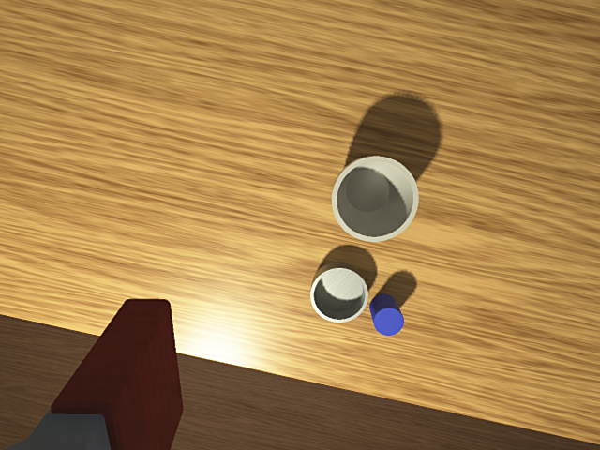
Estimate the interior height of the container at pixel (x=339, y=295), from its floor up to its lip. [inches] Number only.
0.7
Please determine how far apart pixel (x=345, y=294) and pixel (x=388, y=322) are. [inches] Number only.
2.0
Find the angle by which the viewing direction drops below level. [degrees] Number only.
77
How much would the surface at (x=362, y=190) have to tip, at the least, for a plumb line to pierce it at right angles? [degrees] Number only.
0
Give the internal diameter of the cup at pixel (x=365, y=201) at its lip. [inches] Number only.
2.4
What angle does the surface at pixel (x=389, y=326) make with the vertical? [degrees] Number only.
90
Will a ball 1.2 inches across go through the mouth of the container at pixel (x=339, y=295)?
Yes
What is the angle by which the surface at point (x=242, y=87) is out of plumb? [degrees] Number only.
90
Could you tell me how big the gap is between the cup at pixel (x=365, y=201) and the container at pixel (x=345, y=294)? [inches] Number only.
1.5
